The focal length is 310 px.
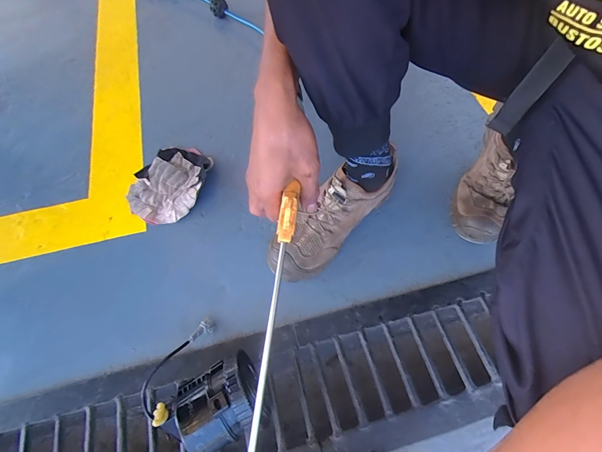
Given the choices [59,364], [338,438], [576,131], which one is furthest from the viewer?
[59,364]

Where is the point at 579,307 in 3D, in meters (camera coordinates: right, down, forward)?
(0.232, 0.068, 0.257)

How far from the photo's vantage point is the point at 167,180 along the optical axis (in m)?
0.605

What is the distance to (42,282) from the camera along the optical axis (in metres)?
0.530

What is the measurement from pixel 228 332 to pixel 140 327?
0.145 meters

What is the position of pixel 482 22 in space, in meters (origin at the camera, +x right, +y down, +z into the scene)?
(0.169, -0.190, 0.288)

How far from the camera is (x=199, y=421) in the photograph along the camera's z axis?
37.3 centimetres

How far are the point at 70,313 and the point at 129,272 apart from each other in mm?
110

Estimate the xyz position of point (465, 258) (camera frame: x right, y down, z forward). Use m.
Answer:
(0.291, 0.058, 0.545)

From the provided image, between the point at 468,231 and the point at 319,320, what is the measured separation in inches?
11.83

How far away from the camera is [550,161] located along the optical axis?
11.90 inches

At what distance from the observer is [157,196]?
0.597 m

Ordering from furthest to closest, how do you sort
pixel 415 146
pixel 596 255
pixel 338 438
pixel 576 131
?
1. pixel 415 146
2. pixel 338 438
3. pixel 576 131
4. pixel 596 255

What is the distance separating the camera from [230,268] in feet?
1.788

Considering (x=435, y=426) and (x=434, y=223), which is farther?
(x=434, y=223)

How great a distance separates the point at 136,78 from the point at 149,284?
57.2cm

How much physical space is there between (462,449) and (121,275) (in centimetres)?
58.7

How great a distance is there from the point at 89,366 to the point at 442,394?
1.730 ft

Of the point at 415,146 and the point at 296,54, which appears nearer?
the point at 296,54

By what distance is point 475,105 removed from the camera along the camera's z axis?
0.718 m

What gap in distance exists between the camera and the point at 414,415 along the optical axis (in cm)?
43.8

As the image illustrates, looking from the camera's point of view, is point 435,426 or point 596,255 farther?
point 435,426

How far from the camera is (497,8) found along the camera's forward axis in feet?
0.899
